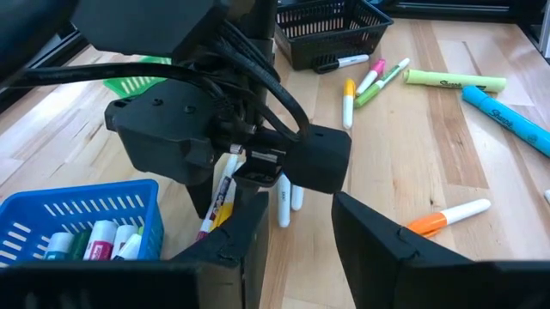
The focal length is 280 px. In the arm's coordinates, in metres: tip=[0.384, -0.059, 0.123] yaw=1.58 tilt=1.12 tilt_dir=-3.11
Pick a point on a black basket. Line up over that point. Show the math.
Black basket: pixel (348, 34)
Where the gripper would land: (302, 307)
Offset right in the image ≈ 0.082 m
Offset up in the image ≈ 0.316 m
Image right, in the arm's axes = (cos(yaw), sin(yaw)) = (cos(1.58), sin(1.58)) = (-0.009, 1.000)
Image up, in the arm's axes = (-sin(yaw), cos(yaw)) = (-1.000, -0.009)
Move = offset right · image right + offset up · image up = 0.082 · (-0.009, 1.000) + 0.316 · (-1.000, -0.009) = (-0.317, 0.079) m
New position = tip + move = (0.384, -0.059) + (-0.317, 0.079) = (0.067, 0.020) m
Length of the move = √((-0.317)² + 0.079²) = 0.327 m
Already lined up (within 0.02 m)? 0.327 ≥ 0.02, so no
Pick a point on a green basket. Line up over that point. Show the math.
Green basket: pixel (126, 86)
Where the gripper would land: (302, 307)
Offset right in the image ≈ -0.189 m
Offset up in the image ≈ 0.220 m
Image right, in the arm's axes = (cos(yaw), sin(yaw)) = (cos(1.58), sin(1.58)) = (-0.009, 1.000)
Image up, in the arm's axes = (-sin(yaw), cos(yaw)) = (-1.000, -0.009)
Move = offset right · image right + offset up · image up = -0.189 · (-0.009, 1.000) + 0.220 · (-1.000, -0.009) = (-0.218, -0.191) m
New position = tip + move = (0.384, -0.059) + (-0.218, -0.191) = (0.166, -0.250) m
Length of the move = √((-0.218)² + (-0.191)²) = 0.290 m
Already lined up (within 0.02 m)? 0.290 ≥ 0.02, so no
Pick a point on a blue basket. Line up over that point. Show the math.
Blue basket: pixel (43, 213)
Where the gripper would land: (302, 307)
Offset right in the image ≈ -0.200 m
Offset up in the image ≈ 0.056 m
Image right, in the arm's axes = (cos(yaw), sin(yaw)) = (cos(1.58), sin(1.58)) = (-0.009, 1.000)
Image up, in the arm's axes = (-sin(yaw), cos(yaw)) = (-1.000, -0.009)
Move = offset right · image right + offset up · image up = -0.200 · (-0.009, 1.000) + 0.056 · (-1.000, -0.009) = (-0.054, -0.201) m
New position = tip + move = (0.384, -0.059) + (-0.054, -0.201) = (0.330, -0.260) m
Length of the move = √((-0.054)² + (-0.201)²) = 0.208 m
Already lined up (within 0.02 m)? 0.208 ≥ 0.02, so no
